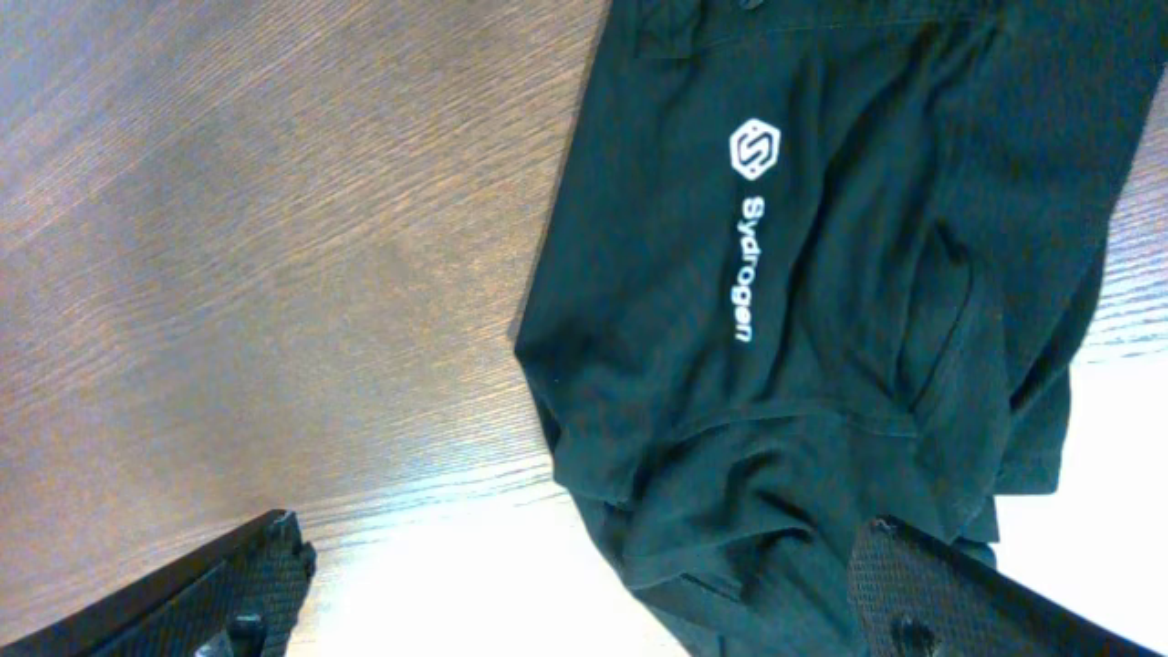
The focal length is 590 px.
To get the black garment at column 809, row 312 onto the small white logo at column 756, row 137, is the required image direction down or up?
up
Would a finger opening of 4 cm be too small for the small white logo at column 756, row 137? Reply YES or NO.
NO
